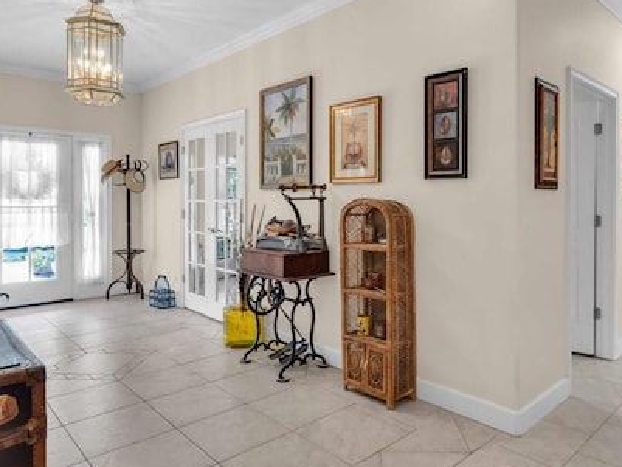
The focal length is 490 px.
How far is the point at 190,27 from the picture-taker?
4.24 metres

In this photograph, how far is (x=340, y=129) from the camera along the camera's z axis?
11.6ft

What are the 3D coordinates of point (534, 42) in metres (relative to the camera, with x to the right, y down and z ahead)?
(1.27, -1.09, 2.69)

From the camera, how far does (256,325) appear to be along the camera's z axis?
13.7 feet

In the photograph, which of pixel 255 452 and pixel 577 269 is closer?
pixel 255 452

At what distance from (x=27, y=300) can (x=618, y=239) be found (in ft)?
20.1

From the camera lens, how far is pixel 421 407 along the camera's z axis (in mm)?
3043

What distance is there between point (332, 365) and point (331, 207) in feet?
3.88

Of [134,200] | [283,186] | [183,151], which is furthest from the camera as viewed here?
[134,200]

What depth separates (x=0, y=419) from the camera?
205 cm

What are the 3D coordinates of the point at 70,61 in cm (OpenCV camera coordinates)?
(-158, -114, 318)

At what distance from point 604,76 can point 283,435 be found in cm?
334

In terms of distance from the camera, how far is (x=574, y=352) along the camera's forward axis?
13.3 ft

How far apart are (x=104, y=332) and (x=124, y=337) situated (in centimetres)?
29

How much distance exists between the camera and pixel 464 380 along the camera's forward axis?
292cm

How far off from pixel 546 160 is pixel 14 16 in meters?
4.23

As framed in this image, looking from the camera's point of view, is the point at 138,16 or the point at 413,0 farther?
the point at 138,16

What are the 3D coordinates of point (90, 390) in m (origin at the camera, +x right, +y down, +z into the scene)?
(-1.47, 1.04, 3.38)

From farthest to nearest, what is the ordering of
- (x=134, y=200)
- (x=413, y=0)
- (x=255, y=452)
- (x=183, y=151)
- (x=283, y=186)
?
(x=134, y=200), (x=183, y=151), (x=283, y=186), (x=413, y=0), (x=255, y=452)

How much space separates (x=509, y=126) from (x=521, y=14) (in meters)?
0.61

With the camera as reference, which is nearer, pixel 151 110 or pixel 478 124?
pixel 478 124

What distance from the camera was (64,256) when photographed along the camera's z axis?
6102 mm

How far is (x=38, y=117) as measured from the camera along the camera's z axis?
577cm
